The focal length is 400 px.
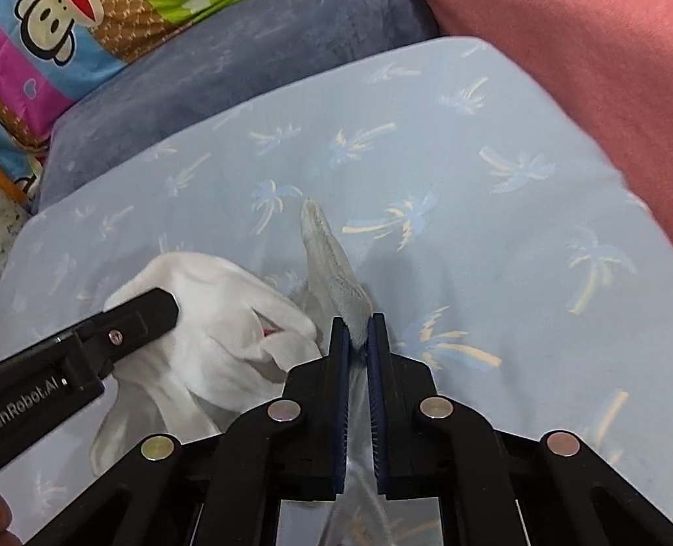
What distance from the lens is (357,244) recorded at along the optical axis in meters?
0.238

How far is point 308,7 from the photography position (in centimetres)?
56.7

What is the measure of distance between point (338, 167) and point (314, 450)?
234 millimetres

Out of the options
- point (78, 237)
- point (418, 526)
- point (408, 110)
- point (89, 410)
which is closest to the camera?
point (418, 526)

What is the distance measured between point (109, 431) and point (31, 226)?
0.482 metres

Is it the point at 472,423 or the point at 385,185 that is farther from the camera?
the point at 385,185

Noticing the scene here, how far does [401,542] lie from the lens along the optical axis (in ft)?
0.470

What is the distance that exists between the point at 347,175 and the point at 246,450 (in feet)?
0.748

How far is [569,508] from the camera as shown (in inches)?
2.00

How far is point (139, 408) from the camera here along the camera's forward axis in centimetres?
14.1

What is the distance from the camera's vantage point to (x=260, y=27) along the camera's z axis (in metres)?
0.584

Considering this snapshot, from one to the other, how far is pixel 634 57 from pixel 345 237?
0.307 m

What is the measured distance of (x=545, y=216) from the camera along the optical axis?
0.669 feet

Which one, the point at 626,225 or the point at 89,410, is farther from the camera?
the point at 89,410

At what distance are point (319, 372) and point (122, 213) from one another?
0.341 metres

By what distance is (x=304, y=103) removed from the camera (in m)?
0.348

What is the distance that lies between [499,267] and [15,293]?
49.9 cm

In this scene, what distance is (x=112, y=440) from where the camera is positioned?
0.137 meters

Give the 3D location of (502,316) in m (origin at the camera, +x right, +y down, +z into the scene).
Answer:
(0.079, 0.022, 0.184)

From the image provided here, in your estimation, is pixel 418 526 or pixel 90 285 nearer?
pixel 418 526

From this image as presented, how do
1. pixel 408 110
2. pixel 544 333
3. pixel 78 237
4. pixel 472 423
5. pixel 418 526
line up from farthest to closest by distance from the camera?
pixel 78 237 → pixel 408 110 → pixel 544 333 → pixel 418 526 → pixel 472 423

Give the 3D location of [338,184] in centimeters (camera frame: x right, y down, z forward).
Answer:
(0.1, -6.0, 27.2)

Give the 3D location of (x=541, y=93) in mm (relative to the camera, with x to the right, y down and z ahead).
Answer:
(159, -136, 263)
